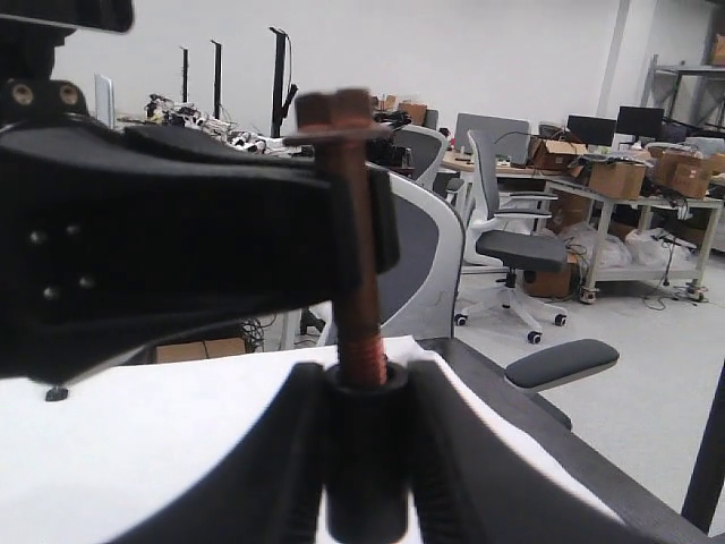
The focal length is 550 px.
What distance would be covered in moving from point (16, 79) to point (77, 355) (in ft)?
0.28

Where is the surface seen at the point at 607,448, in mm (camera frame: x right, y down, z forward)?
(856, 707, 1958)

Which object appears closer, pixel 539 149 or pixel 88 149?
pixel 88 149

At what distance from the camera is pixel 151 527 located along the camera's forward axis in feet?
0.21

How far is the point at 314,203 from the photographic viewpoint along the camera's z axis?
0.337 ft

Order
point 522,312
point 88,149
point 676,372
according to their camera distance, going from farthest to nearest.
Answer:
point 522,312 > point 676,372 > point 88,149

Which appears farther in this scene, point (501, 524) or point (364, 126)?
point (364, 126)

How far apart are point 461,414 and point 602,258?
12.337ft

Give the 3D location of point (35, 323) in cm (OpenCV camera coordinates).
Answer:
(-7.0, 1.7, 12.0)

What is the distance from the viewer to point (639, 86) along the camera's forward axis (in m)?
6.30

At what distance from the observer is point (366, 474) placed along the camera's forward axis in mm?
104

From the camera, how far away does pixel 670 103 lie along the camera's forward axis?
6463 millimetres

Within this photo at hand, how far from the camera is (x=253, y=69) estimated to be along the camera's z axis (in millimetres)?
4688

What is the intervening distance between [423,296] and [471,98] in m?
5.00

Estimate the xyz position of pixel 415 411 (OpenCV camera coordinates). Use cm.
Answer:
(1.0, 3.0, 10.2)

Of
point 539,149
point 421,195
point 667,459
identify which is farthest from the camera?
point 539,149

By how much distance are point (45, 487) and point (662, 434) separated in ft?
7.10

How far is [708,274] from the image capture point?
14.264 feet

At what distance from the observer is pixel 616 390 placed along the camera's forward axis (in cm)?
239.9

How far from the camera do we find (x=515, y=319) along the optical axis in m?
3.13

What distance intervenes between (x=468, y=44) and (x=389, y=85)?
3.003 ft

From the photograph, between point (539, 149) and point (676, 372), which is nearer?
point (676, 372)

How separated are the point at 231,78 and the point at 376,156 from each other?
9.238 feet
